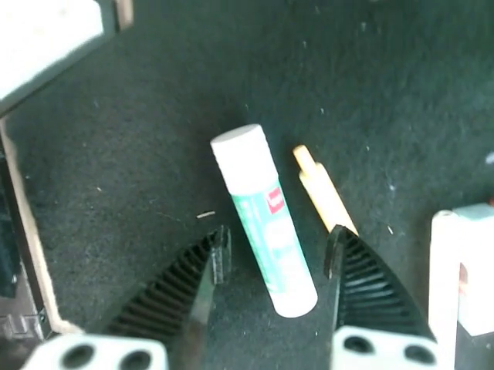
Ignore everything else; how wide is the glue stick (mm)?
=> 19 mm
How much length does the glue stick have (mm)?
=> 86 mm
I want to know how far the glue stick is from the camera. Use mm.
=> 131 mm
